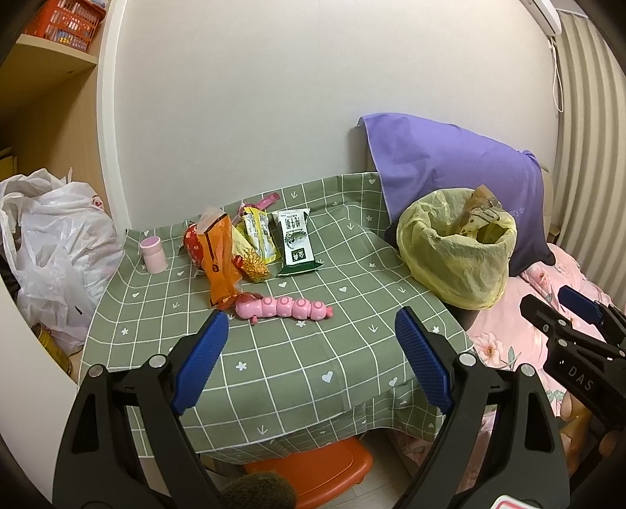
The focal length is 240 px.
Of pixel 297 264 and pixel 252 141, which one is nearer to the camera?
pixel 297 264

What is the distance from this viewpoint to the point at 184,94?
37.6cm

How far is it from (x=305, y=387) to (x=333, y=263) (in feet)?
0.891

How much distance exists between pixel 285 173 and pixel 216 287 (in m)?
0.326

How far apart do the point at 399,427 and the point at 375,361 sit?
1.019ft

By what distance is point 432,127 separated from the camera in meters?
0.528

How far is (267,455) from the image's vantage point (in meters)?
0.382

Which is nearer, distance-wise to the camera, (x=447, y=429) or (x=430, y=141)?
(x=447, y=429)

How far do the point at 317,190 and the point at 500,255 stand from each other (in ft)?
1.314

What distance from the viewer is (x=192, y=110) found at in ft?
1.317

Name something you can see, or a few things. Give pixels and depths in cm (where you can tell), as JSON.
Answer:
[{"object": "pink segmented toy", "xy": [285, 307], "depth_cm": 34.4}, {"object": "green-and-white pouch", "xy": [295, 243], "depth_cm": 46.5}, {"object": "pink wrapper", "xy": [266, 201], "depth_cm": 51.5}, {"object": "orange snack bag", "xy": [219, 266], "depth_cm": 32.6}, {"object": "green checked cloth", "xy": [297, 368], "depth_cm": 27.4}, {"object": "orange stool", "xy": [313, 470]}]

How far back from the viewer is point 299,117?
487 mm

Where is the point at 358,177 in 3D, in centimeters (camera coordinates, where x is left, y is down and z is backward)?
(-11.2, -16.7, -52.4)

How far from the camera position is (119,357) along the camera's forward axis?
0.811 ft

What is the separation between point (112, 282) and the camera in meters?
0.333

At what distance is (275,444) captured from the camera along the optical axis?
360 millimetres

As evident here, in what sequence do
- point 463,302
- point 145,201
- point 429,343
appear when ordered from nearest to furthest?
1. point 429,343
2. point 463,302
3. point 145,201

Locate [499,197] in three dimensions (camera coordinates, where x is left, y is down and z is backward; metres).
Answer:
(-0.651, -0.183, -0.616)
